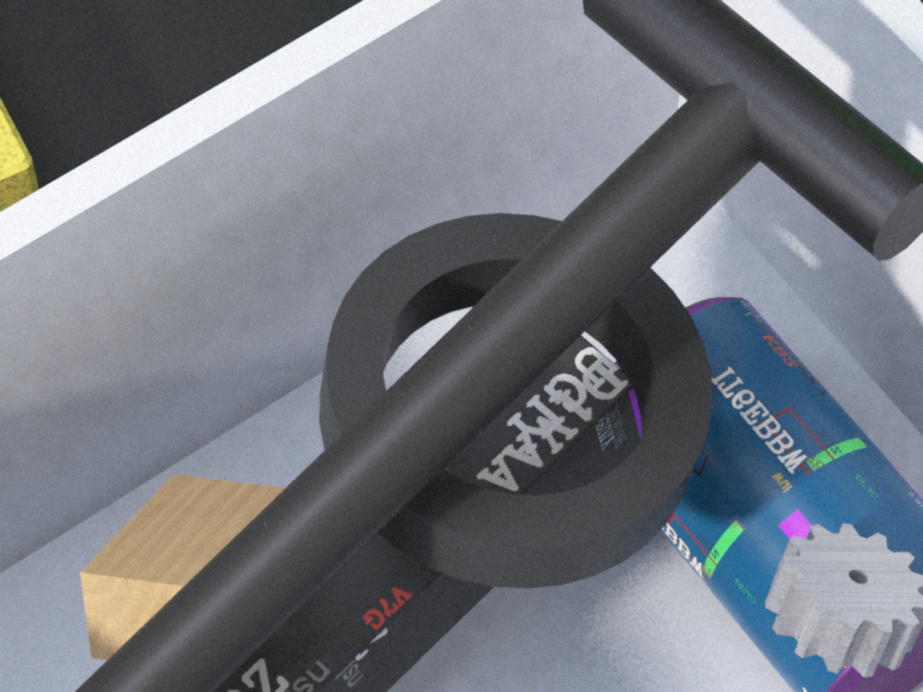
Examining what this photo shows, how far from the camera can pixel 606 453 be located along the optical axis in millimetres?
843

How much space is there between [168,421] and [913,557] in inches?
9.19

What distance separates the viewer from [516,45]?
844 millimetres

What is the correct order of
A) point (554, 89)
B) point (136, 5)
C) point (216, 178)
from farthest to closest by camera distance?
point (136, 5) > point (554, 89) > point (216, 178)

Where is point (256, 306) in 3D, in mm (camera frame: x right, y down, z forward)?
(-62, -12, 867)

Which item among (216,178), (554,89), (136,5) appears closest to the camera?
(216,178)

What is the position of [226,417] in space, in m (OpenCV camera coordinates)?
(-0.074, 0.023, 0.912)

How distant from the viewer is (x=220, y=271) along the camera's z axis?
83.7cm

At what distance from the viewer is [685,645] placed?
0.886 m

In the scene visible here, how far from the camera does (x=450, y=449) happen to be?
74.7 centimetres

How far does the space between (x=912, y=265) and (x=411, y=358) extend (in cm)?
16.9

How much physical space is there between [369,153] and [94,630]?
16.2cm

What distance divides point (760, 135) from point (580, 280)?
2.39 inches

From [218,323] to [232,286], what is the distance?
0.017 meters

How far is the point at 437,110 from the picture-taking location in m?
0.844

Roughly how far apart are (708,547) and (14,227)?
0.753 feet

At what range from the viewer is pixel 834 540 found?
2.652 feet

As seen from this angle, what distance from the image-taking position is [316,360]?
0.922m

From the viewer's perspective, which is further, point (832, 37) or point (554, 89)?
point (554, 89)

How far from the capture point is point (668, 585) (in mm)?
895

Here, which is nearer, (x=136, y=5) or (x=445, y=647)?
(x=445, y=647)

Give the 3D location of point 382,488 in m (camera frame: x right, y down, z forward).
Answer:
(-0.020, 0.037, 0.741)

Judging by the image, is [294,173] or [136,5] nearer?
[294,173]
